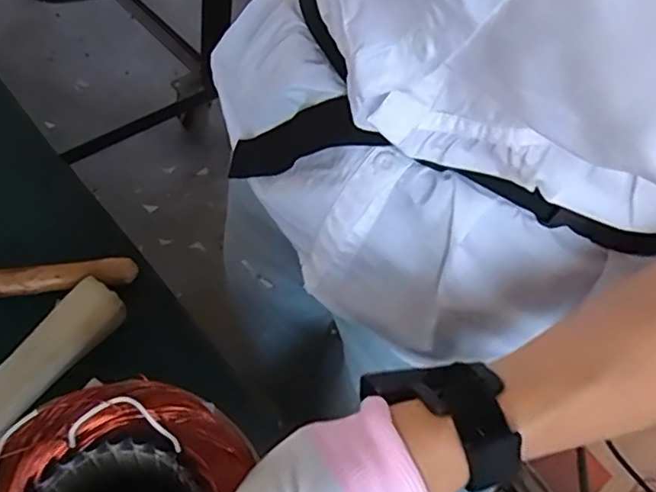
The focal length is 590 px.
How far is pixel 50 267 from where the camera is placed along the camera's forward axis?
437mm

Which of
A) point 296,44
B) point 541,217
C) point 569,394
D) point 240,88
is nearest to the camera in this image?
point 569,394

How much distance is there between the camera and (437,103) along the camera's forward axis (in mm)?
283

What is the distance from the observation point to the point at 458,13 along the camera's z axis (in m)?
0.22

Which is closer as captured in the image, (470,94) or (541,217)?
(470,94)

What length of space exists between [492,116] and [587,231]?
9.5 centimetres

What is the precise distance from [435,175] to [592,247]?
0.299ft

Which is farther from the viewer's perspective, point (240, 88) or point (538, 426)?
point (240, 88)

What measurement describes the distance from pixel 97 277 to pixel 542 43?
14.25 inches

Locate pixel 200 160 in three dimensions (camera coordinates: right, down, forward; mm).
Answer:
(-332, -224, 1497)

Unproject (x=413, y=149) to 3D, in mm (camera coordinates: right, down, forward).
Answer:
(42, -48, 298)

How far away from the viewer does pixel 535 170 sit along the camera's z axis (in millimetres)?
275

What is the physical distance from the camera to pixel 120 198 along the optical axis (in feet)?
4.46

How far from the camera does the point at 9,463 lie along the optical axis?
0.784 ft

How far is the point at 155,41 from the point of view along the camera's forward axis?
154.6 cm

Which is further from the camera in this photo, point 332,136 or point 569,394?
point 332,136

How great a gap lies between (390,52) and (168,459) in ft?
0.73

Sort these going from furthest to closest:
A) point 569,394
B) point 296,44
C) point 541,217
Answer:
point 296,44 > point 541,217 > point 569,394

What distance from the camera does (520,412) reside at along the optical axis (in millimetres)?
271

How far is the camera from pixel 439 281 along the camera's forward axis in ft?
1.12

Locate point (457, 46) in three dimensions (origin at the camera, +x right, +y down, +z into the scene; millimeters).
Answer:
(50, -78, 235)

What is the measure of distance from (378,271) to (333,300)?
35 mm

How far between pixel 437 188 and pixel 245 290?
27.3 centimetres
